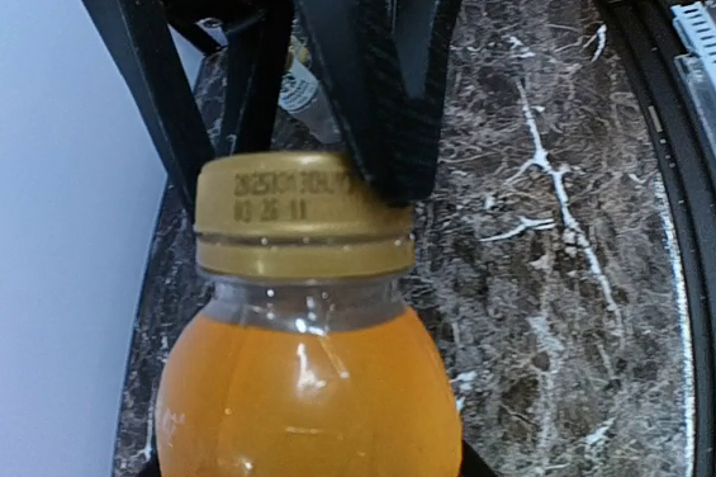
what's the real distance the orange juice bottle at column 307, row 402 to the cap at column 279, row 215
1.1 in
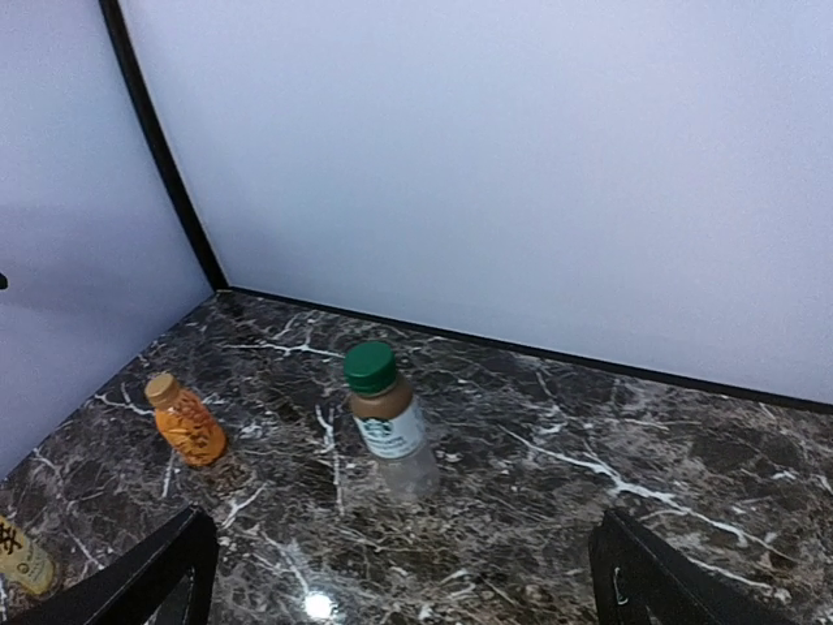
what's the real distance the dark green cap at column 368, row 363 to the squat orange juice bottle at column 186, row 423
10.8 in
